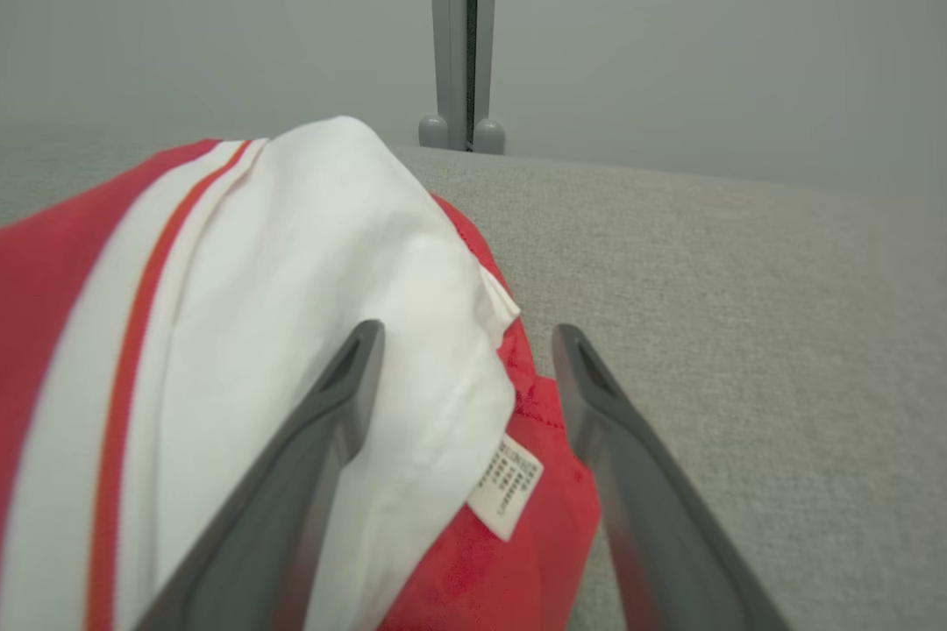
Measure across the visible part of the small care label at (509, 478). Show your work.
Real size ≈ 2.4 cm
Edges: (485, 524), (526, 449)
Size in the image = √((526 − 485)² + (524 − 449)²) = 85 px
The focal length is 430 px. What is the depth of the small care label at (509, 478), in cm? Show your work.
Depth = focal length × real size / size in the image = 430 × 2.4 / 85 = 12.1 cm
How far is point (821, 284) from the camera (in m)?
0.194
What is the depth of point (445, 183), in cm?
24.0
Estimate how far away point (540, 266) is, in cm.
19.3
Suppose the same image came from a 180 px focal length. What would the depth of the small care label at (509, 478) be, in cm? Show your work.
Depth = focal length × real size / size in the image = 180 × 2.4 / 85 = 5.1 cm
